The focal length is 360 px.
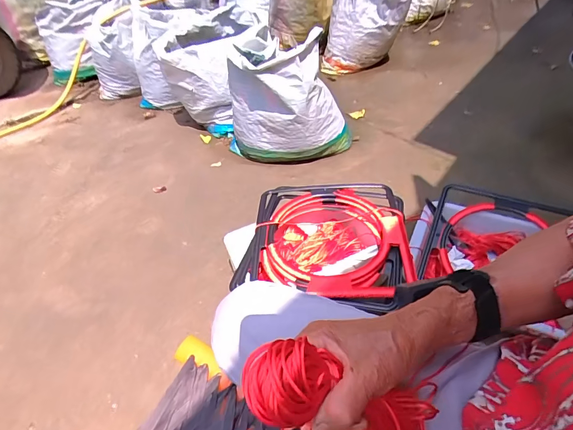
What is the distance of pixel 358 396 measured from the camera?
9.84 inches

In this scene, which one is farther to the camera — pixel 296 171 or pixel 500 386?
pixel 296 171

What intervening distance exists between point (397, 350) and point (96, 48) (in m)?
2.074

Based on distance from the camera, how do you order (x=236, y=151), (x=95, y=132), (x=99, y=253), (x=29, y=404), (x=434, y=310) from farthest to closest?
(x=95, y=132) > (x=236, y=151) > (x=99, y=253) > (x=29, y=404) > (x=434, y=310)

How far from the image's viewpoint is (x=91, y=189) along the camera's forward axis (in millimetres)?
1358

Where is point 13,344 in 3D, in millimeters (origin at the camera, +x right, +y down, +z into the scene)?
(-666, 316, 882)

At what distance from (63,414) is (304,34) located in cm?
218.0

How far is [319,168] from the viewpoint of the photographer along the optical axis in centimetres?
130.7

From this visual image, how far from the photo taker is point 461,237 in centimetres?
93.3

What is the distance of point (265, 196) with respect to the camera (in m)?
0.963

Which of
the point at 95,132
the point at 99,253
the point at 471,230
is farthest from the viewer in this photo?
the point at 95,132

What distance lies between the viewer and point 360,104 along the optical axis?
1.610 m

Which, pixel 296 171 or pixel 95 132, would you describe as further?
pixel 95 132

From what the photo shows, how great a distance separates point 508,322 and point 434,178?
3.265ft

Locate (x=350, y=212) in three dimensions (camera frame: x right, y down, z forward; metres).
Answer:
(0.157, -0.006, 0.890)

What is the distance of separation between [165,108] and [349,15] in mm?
1007

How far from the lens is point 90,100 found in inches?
79.57

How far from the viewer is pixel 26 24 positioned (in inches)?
85.17

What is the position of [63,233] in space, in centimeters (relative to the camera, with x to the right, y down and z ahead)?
(-73.6, 6.1, 119.3)

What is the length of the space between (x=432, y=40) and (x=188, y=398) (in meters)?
2.203

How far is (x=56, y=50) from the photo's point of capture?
2.014 m

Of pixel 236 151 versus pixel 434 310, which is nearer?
pixel 434 310

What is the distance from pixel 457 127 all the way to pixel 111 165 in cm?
139.5
